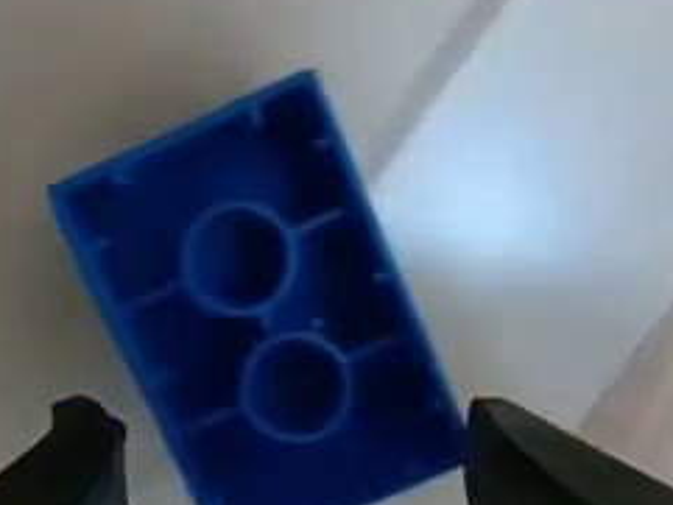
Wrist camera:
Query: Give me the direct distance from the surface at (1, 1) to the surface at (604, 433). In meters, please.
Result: 0.104
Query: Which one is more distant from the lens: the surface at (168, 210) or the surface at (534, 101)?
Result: surface at (534, 101)
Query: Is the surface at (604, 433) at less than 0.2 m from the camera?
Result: yes
